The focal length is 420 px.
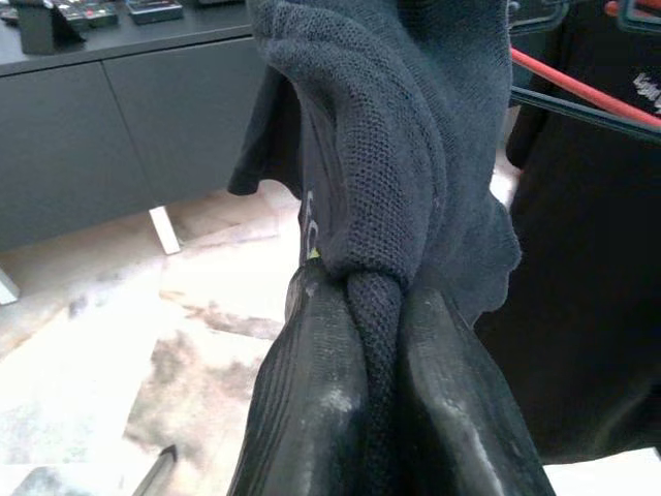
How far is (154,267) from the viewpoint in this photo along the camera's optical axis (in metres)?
1.070

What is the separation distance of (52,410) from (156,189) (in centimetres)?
48.9

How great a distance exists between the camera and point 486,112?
0.379ft

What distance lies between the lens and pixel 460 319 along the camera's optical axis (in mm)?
66

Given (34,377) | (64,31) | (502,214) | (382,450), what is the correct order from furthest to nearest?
(34,377), (64,31), (502,214), (382,450)

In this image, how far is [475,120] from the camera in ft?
0.371

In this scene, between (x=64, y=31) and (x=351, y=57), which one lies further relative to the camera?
(x=64, y=31)

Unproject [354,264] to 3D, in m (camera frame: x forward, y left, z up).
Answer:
(0.068, -0.003, -0.003)

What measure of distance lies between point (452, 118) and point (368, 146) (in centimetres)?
4.5

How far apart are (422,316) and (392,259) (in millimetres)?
10

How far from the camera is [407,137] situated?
7.5cm

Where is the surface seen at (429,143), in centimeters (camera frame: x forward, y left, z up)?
(8.1, -1.9, 2.0)

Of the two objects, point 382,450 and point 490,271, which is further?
point 490,271

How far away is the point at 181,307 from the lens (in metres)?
0.984

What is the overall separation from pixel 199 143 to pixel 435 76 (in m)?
0.849

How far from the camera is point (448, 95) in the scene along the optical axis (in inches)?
4.13

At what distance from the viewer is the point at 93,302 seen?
99.9 cm

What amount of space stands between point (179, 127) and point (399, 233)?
2.841 feet

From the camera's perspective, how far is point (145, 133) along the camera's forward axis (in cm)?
81.8

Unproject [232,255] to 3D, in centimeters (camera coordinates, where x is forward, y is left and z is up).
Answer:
(109.3, 26.4, -2.8)

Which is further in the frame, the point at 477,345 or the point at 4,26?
the point at 4,26

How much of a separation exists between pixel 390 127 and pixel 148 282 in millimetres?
1080

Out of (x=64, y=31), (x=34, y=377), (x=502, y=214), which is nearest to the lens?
(x=502, y=214)
